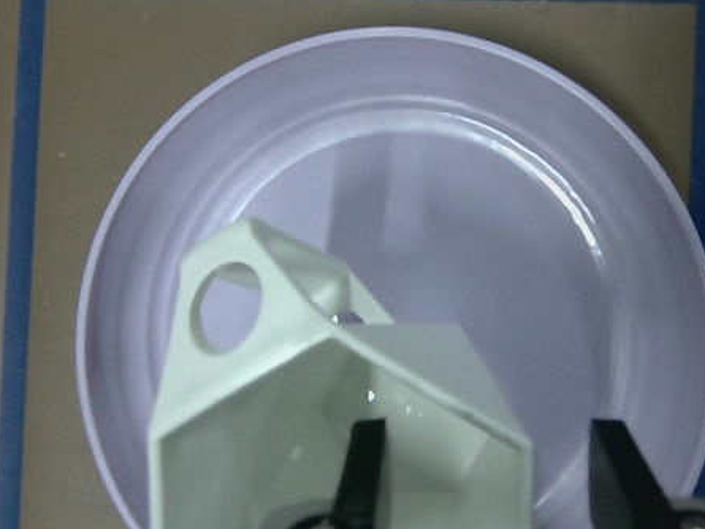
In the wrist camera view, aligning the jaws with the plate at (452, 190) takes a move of 0 inches left and 2 inches up.
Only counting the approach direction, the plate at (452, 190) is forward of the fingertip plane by 3 inches.
